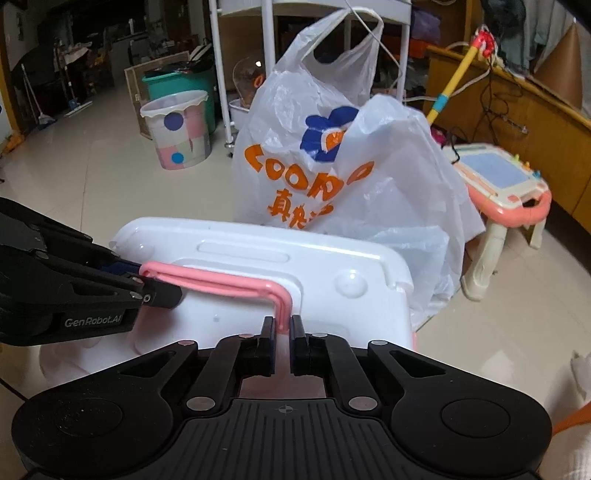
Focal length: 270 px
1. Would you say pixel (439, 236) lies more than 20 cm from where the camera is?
Yes
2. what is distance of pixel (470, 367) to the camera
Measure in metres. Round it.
0.30 m
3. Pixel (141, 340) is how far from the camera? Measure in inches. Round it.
7 in
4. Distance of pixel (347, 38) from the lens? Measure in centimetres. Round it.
64 cm
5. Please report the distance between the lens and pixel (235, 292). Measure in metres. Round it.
0.16 m
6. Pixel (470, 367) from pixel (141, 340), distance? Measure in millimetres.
397 mm
